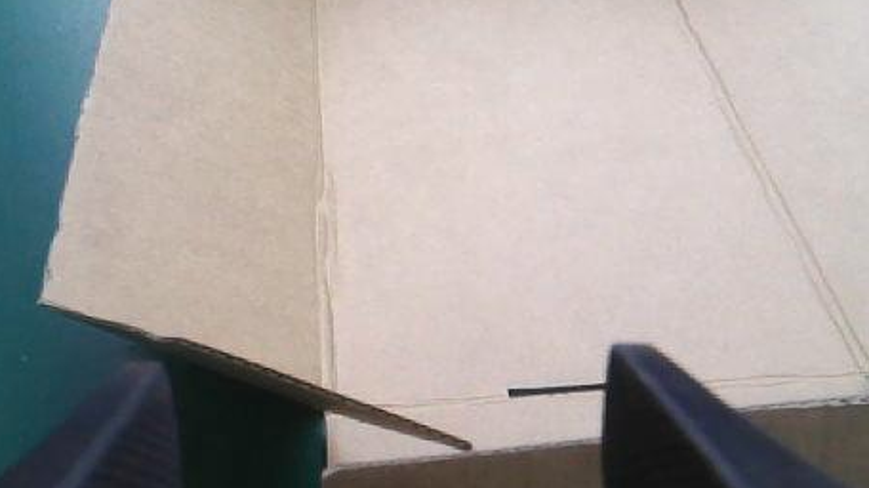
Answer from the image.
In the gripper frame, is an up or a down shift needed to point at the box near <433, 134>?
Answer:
Down.
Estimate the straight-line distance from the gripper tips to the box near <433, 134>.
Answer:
Roughly 29.1 centimeters.
